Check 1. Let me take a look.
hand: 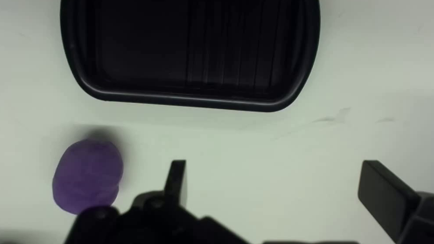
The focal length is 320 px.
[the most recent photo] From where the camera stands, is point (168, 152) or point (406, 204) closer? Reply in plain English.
point (406, 204)
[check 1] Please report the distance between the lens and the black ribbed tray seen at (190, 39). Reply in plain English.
It's 35.0 cm away.
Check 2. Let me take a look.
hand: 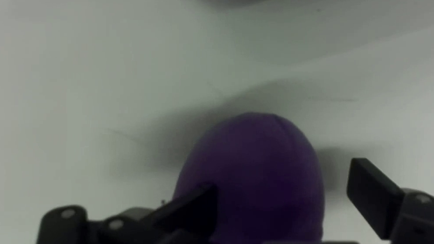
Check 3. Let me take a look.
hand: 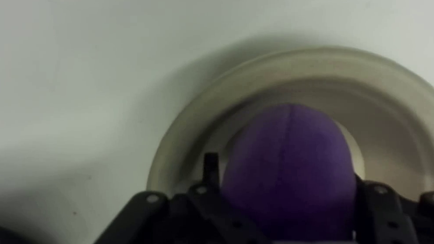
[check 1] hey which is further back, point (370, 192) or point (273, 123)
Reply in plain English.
Farther: point (273, 123)
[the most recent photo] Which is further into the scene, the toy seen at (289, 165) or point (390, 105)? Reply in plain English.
Point (390, 105), I'd say.
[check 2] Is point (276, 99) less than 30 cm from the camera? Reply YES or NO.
YES
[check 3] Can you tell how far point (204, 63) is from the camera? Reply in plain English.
Close to 17.2 cm.
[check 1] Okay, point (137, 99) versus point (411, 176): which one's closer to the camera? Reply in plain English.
I'd say point (137, 99).
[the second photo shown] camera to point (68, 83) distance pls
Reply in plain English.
It's 18.6 cm away.
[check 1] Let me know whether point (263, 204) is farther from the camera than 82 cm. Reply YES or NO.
NO
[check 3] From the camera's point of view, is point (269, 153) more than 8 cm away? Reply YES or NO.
YES
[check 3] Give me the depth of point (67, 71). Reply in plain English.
Approximately 17.1 cm.
